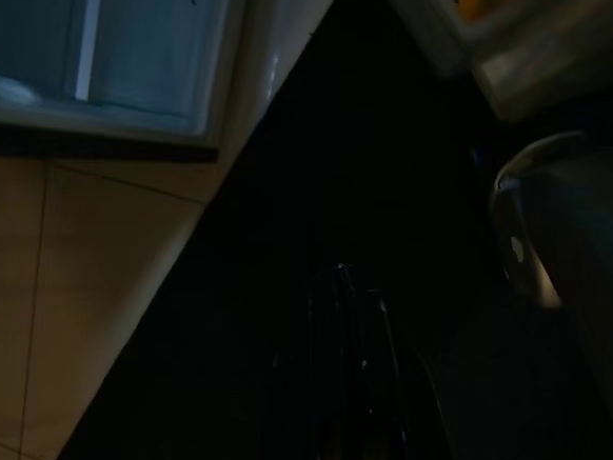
**What depth does the camera see point (188, 68) at? Report lengths in centimeters. Answer in a sentence.**
I'd estimate 46.6 centimetres.

**Is it point (113, 356) or point (215, 10) that's closer to the camera? Tell me briefly.**
Closer: point (215, 10)

**What's the straight distance from point (39, 330) over to point (12, 294)? Report lengths in centimeters. Tell me briefly.**
Estimated: 8.7 centimetres.

**Work out how far point (78, 444) is from the camera's viewpoint. Report lengths in centimeters. Tell me briefly.**
Roughly 80.4 centimetres.

**What's the range from the camera to point (151, 304)? Report lengths in centimeters. Tell me briefly.**
Around 70.1 centimetres.

**Say the depth of point (12, 294). Report lengths in centimeters. Tell me briefly.**
Approximately 78.5 centimetres.

**So how far away from us is point (39, 330) in this picture? Report lengths in centimeters. Tell me briefly.**
Close to 77.9 centimetres.

